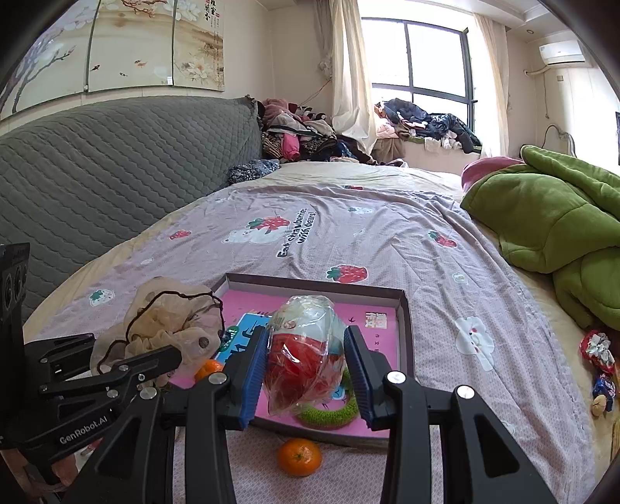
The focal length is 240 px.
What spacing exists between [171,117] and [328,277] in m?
1.091

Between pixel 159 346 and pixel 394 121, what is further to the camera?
pixel 394 121

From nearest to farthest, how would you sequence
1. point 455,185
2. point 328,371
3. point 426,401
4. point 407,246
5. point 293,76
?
point 426,401 → point 328,371 → point 407,246 → point 455,185 → point 293,76

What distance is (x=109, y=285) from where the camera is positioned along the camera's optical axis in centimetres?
41.7

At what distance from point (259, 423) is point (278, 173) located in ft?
4.462

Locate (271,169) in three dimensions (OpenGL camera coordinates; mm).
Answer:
(-227, 645, -1396)

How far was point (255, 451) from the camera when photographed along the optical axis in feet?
0.585

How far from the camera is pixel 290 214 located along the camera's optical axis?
0.681m

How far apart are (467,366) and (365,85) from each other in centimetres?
262.6

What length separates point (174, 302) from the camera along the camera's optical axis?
15.5 cm

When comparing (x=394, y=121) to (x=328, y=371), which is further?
(x=394, y=121)

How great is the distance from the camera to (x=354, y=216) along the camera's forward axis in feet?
2.096

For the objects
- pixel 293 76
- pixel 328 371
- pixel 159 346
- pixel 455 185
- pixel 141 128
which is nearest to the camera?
pixel 328 371

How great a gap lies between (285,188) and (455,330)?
797mm

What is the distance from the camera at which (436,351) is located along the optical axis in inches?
10.62

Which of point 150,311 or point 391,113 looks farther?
point 391,113

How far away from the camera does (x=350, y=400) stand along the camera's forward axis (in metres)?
0.210

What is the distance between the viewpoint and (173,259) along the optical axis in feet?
1.685

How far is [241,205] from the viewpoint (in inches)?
30.59

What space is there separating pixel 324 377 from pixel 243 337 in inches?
9.05

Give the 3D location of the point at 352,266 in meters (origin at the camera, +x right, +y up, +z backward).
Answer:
(0.087, 0.010, -0.459)

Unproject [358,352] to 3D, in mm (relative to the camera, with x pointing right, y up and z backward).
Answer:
(21, -34, -95)

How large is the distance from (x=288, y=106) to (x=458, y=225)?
1.914 metres
